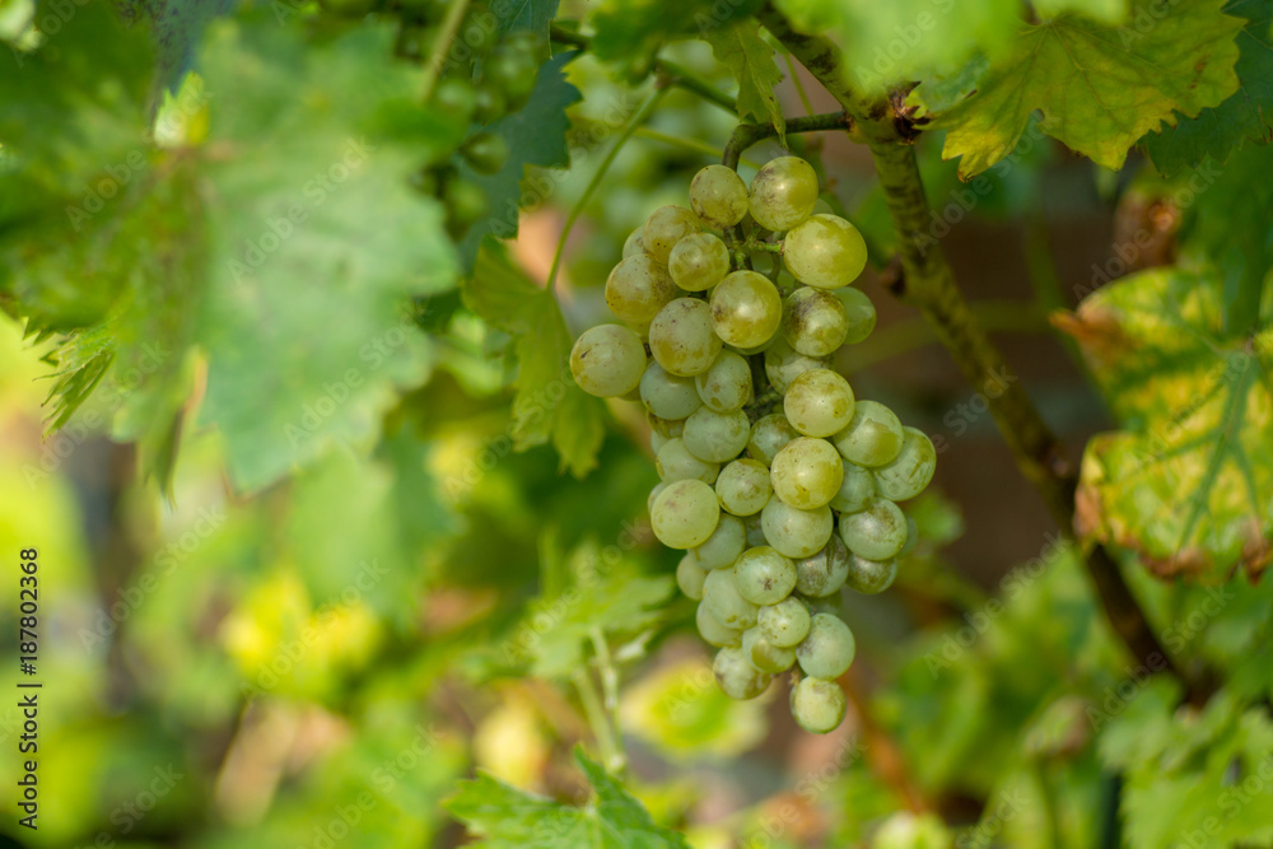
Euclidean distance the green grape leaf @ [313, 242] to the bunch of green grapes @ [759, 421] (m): 0.10
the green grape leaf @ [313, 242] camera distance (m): 0.21
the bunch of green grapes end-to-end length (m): 0.12
